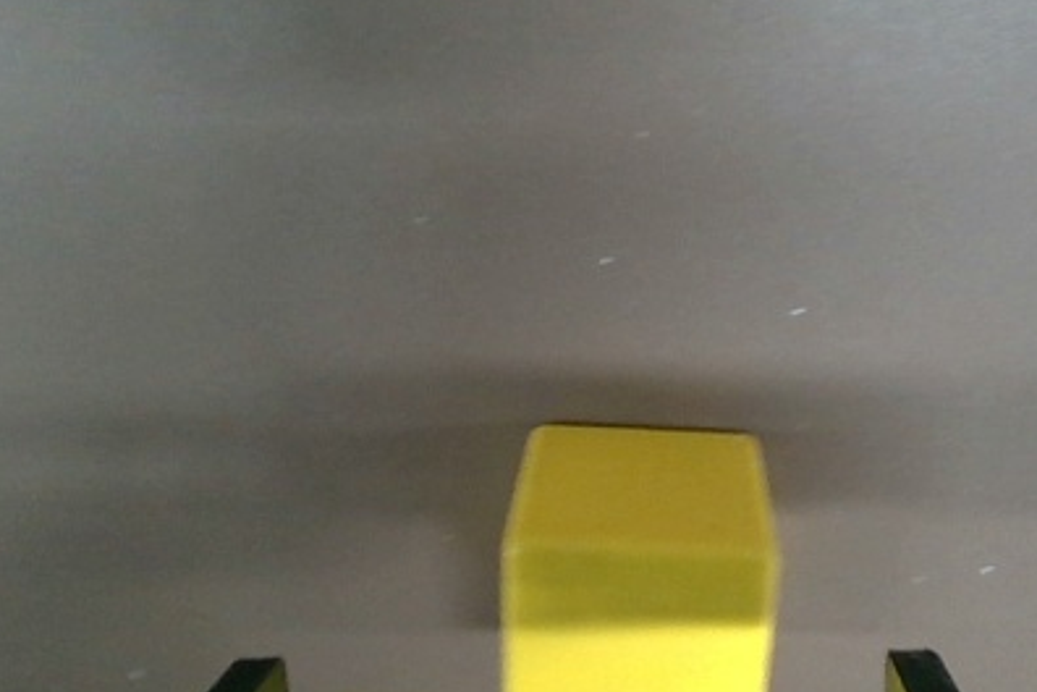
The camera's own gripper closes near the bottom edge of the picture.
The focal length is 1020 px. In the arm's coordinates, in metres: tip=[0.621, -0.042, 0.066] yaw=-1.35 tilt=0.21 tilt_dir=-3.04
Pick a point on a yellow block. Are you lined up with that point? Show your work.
Yellow block: at (640, 543)
Spot straight below the gripper: (600, 578)
Error right in the image ≈ 0.007 m
Error up in the image ≈ 0.006 m
Image right, in the arm's axes = (cos(yaw), sin(yaw)) = (cos(-1.35), sin(-1.35)) = (0.219, -0.976)
Image up, in the arm's axes = (-sin(yaw), cos(yaw)) = (0.976, 0.219)
Move = error right * image right + error up * image up = 0.007 * (0.219, -0.976) + 0.006 * (0.976, 0.219) = (0.007, -0.006) m
Target = tip + move = (0.621, -0.042) + (0.007, -0.006) = (0.628, -0.048) m
Distance to move = sqrt(0.007^2 + (-0.006)^2) = 0.009 m
Lined up (within 0.02 m)? 0.009 < 0.02, so yes
